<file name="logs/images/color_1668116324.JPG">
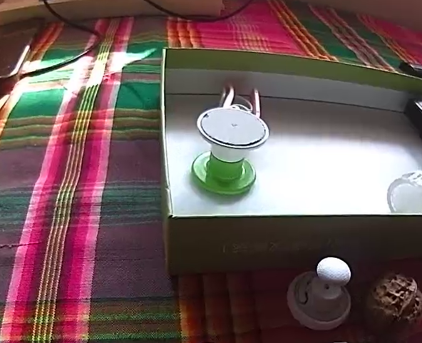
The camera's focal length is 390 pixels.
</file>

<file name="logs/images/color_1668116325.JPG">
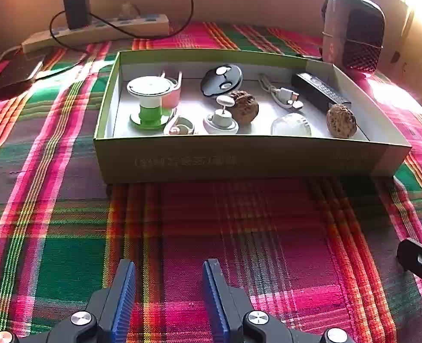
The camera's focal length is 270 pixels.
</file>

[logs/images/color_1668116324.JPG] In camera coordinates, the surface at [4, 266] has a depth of 15 cm.
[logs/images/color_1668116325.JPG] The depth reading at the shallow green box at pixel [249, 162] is 16 cm.
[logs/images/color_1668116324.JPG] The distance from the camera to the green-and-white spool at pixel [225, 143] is 17 cm.
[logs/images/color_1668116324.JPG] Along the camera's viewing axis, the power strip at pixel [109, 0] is 38 cm out.
